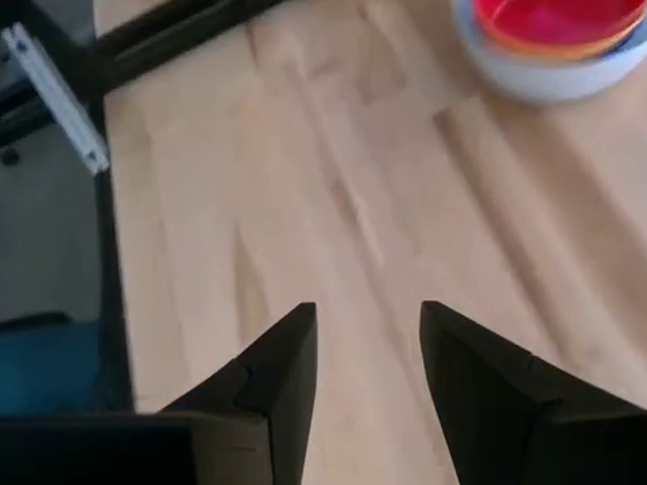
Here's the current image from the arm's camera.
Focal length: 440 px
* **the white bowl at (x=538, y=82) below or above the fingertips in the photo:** Above.
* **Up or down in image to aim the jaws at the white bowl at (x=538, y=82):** Up.
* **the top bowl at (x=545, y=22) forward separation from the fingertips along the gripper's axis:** 281 mm.
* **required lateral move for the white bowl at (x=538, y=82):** Right.
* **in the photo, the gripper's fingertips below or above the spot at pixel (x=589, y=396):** Above.
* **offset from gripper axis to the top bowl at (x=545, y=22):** Right by 152 mm / up by 101 mm.
